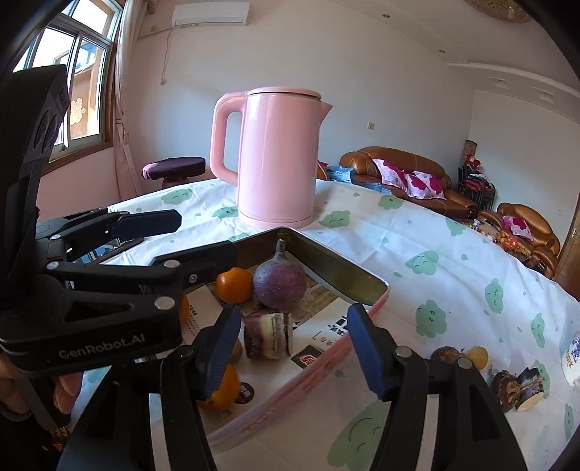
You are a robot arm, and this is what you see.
Depth difference? pixel x=383, y=130 vs. the purple round fruit near x=279, y=281.
Options: 232.0 centimeters | 506.6 centimeters

232.0 centimeters

How far away does the tall pink kettle near x=277, y=159 sit from the point where this was shot?
Options: 31.4 centimeters | 60.7 centimeters

31.4 centimeters

How far back from the lens is pixel x=219, y=128?
Options: 22.4 centimeters | 32.2 centimeters

32.2 centimeters

Give the depth of pixel x=417, y=91 relative to the camera.
Options: 228.3 centimeters | 158.6 centimeters

228.3 centimeters

